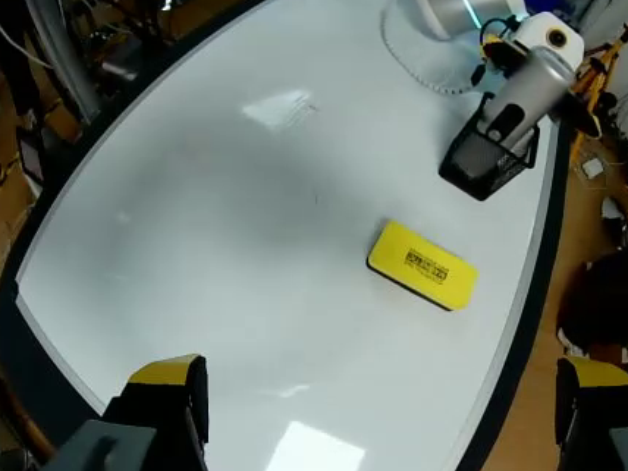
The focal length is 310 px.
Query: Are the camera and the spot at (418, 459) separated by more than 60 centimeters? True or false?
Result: false
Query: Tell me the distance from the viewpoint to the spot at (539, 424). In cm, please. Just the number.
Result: 90.1
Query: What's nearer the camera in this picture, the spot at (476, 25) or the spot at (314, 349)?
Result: spot at (314, 349)
